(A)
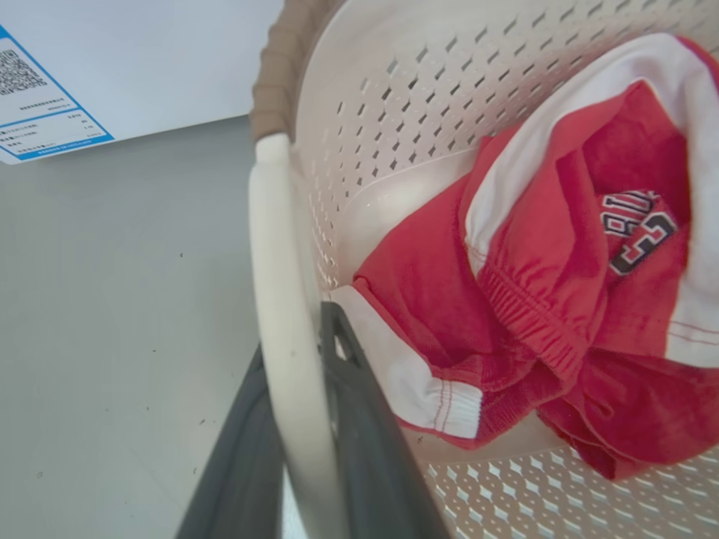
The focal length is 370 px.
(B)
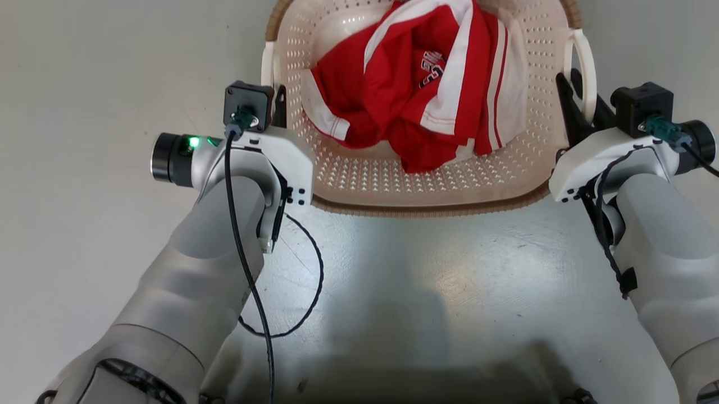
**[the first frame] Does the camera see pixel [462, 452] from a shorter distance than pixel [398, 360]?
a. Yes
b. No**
b.

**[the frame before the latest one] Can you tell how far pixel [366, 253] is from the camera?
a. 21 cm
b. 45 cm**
a.

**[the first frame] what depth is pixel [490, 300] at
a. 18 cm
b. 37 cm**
a.

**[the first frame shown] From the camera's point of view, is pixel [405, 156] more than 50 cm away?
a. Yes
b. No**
b.

